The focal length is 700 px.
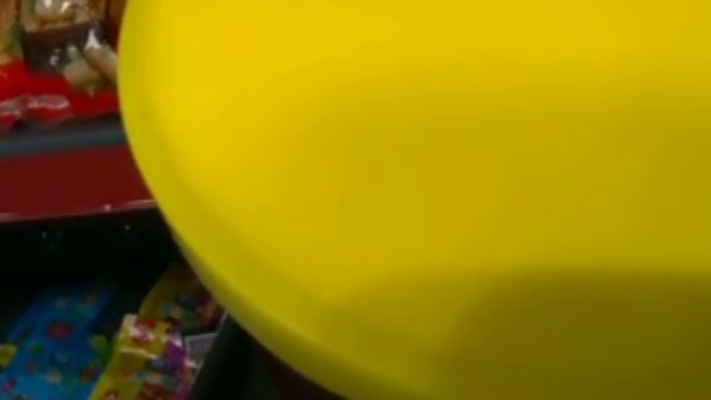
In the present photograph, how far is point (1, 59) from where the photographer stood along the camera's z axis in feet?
1.50

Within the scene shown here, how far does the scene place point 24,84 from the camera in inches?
17.84

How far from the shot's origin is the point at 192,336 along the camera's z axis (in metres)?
0.79

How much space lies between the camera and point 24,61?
1.480ft

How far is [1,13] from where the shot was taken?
0.46 metres

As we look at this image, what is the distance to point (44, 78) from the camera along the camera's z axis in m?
0.45
